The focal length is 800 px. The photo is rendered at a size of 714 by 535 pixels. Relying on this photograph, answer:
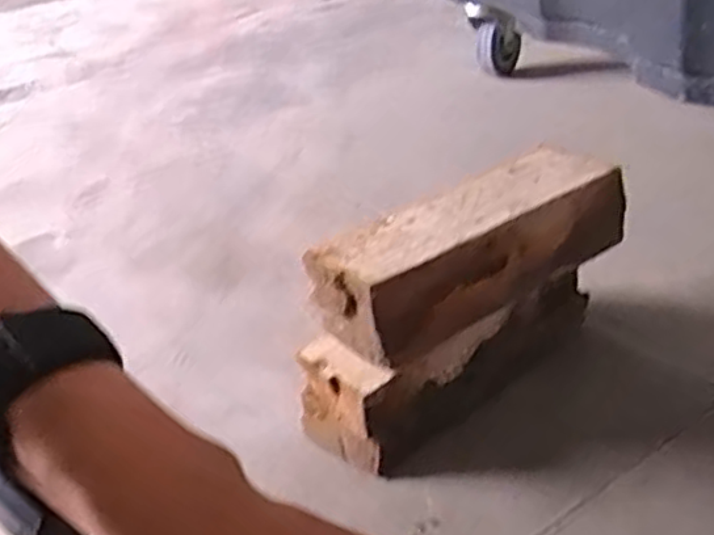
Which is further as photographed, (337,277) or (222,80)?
(222,80)

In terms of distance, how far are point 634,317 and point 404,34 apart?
73.2 centimetres

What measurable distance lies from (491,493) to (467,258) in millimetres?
117

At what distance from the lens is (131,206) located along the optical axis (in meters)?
0.742

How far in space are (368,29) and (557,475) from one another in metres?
0.909

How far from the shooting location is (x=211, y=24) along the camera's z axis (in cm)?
135.8

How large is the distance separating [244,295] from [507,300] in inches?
9.01

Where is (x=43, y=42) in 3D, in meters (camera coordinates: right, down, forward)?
(-0.528, -0.380, 1.397)

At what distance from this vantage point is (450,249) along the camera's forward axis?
0.396 meters

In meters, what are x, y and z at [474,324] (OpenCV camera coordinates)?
(0.063, 0.030, 0.423)

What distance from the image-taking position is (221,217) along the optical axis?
0.730 m

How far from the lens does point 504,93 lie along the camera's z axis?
0.895 m

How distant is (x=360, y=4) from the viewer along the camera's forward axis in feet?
4.289

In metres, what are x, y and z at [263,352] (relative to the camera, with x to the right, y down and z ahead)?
(-0.060, 0.055, 0.521)

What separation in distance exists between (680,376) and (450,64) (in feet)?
2.024

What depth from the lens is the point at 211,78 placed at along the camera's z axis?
1.091 metres

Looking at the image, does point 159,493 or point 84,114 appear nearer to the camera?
point 159,493

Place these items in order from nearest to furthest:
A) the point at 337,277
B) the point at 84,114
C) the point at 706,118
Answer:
the point at 337,277
the point at 706,118
the point at 84,114

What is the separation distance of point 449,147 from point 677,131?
0.717 ft

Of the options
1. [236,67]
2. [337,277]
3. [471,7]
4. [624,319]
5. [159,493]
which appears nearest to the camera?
[159,493]

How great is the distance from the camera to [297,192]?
744mm

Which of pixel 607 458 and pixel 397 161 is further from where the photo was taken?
pixel 397 161

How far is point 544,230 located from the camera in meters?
0.428
